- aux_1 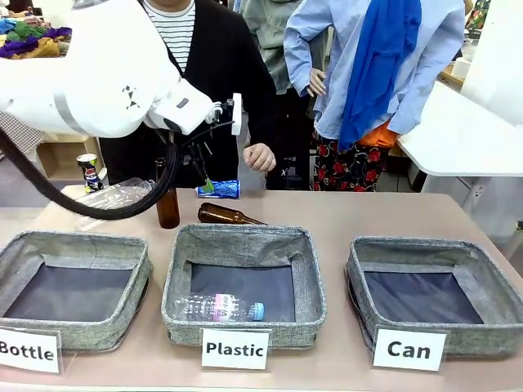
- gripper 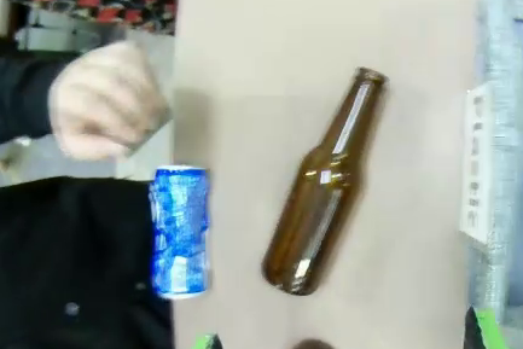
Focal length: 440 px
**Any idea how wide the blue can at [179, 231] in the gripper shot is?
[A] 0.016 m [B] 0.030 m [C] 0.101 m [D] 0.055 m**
D

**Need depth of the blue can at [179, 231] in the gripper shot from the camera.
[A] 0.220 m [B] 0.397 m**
B

